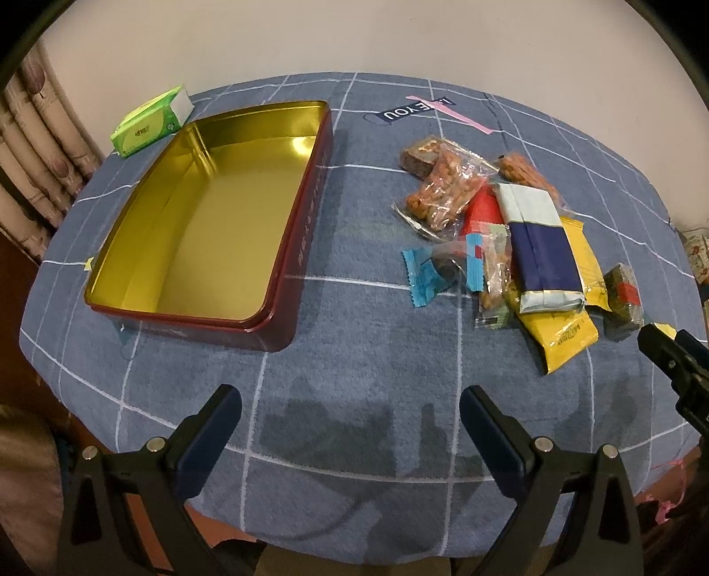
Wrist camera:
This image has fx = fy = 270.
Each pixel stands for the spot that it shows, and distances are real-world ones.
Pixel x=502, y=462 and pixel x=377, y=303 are 5.1 inches apart.
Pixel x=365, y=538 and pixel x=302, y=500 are 1.8 inches apart.
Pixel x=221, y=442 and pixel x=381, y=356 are 4.3 inches apart.
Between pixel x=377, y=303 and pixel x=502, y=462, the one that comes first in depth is pixel x=502, y=462.
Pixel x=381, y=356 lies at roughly 6.6 inches from the camera.
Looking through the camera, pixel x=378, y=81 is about 12.9 inches away.
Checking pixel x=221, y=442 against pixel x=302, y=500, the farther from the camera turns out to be pixel x=302, y=500.
